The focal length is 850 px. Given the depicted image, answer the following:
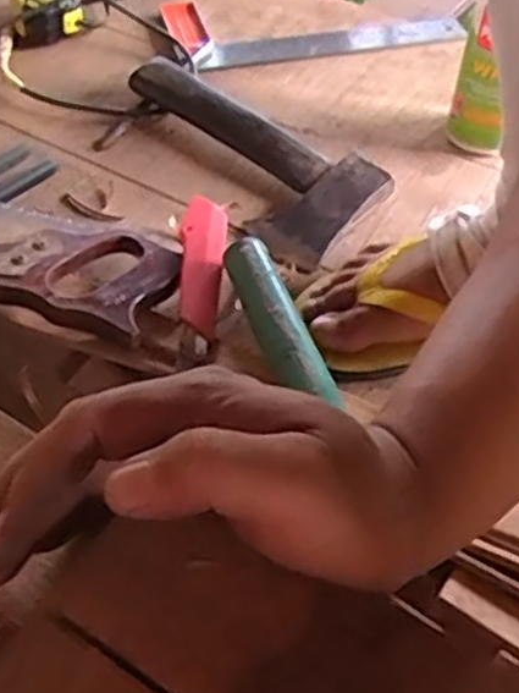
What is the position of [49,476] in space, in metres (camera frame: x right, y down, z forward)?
(-0.063, 0.038, 0.250)

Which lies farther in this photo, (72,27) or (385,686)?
(72,27)

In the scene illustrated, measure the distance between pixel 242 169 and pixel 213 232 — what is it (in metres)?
0.129

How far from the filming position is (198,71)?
810 mm

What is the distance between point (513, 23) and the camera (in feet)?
1.552

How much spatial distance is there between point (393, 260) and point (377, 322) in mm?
53

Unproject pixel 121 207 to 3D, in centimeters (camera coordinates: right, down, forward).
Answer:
(-11.4, -11.5, 68.9)

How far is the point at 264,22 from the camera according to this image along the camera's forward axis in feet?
2.928

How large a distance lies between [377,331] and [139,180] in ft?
0.888

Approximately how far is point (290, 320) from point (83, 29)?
48.2 centimetres

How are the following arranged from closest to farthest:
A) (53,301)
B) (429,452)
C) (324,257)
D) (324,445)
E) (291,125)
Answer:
(324,445) → (429,452) → (53,301) → (324,257) → (291,125)

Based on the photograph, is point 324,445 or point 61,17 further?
point 61,17

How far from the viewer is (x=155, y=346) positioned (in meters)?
0.572

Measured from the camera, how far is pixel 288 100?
2.638 feet

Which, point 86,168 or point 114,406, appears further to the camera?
point 86,168

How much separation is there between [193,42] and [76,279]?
1.141 feet

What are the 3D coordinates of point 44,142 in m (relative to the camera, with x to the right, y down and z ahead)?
(-0.193, -0.184, 0.745)

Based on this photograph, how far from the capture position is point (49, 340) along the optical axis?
0.584 meters

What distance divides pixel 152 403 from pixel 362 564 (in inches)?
3.02

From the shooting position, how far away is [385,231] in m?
0.693

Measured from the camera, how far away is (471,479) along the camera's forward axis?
0.972ft

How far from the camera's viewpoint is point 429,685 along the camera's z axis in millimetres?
256

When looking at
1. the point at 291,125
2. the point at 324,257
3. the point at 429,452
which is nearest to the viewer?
the point at 429,452
